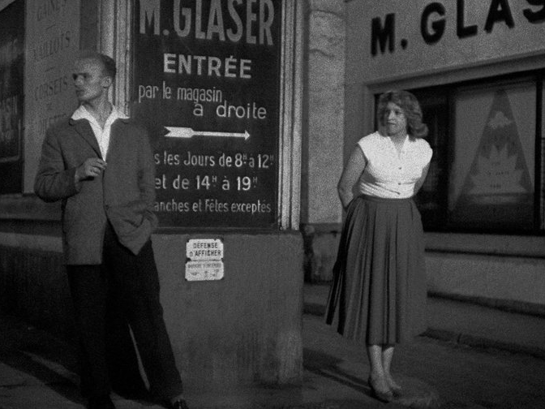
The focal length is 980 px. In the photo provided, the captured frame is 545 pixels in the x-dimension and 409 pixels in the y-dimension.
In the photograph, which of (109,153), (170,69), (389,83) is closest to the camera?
(109,153)

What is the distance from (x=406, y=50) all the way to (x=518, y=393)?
326 inches

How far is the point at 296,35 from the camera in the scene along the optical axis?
21.8 ft

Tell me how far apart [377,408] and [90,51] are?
102 inches

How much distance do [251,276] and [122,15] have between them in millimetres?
1785

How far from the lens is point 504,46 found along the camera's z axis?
12905 mm

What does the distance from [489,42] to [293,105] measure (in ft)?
23.7

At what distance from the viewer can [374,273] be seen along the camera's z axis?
5.87 m

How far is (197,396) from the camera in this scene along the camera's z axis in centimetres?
574

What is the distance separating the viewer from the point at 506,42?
12.9m

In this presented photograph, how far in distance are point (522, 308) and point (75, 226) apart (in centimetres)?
835

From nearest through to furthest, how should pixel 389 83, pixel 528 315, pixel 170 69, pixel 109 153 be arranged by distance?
pixel 109 153
pixel 170 69
pixel 528 315
pixel 389 83

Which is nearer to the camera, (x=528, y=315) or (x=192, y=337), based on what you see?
(x=192, y=337)

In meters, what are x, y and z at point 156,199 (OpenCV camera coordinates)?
(-0.72, -0.03, 6.18)

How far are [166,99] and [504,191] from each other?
7.95m

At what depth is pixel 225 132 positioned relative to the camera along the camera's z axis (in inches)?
251

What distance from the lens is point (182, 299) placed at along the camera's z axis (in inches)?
234

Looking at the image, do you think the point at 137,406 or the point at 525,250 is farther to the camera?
the point at 525,250

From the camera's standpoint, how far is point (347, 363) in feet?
23.1

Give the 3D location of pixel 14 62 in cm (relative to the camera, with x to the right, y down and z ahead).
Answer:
(-241, -132, 922)

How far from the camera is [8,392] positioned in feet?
18.6

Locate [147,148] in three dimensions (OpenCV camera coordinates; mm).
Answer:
(-680, -306, 5351)
